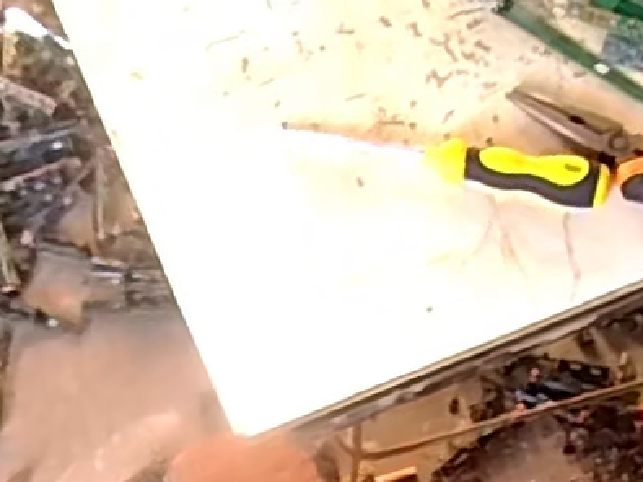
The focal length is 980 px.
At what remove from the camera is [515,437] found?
85.0 cm

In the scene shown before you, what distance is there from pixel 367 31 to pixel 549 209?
137 millimetres

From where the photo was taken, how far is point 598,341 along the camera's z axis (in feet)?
2.94

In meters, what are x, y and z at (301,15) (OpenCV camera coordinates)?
(-0.009, -0.113, 0.517)

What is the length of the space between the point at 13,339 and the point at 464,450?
1.351 ft

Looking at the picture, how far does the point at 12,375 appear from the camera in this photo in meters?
0.88

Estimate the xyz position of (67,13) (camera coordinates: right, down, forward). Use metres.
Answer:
(-0.124, -0.110, 0.513)

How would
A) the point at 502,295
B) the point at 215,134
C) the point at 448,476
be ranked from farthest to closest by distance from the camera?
the point at 448,476
the point at 215,134
the point at 502,295

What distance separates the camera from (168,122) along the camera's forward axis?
47.4cm

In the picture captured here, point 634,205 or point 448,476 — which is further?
point 448,476

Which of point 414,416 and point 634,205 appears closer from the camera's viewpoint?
point 634,205

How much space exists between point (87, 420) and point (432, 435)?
0.30 meters

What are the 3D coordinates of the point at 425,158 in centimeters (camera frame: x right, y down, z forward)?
(5.0, -3.8, 46.7)

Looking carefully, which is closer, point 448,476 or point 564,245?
point 564,245

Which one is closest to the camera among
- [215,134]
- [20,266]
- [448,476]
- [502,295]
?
[502,295]

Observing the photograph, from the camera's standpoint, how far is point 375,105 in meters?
0.48

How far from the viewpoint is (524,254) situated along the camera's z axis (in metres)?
0.44

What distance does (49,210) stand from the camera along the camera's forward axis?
0.96m

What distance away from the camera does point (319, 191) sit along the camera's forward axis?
1.495 ft

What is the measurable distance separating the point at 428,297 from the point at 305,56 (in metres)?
0.15

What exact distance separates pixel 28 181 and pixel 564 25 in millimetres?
610

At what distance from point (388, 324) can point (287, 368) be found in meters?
0.05

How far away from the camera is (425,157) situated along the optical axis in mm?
468
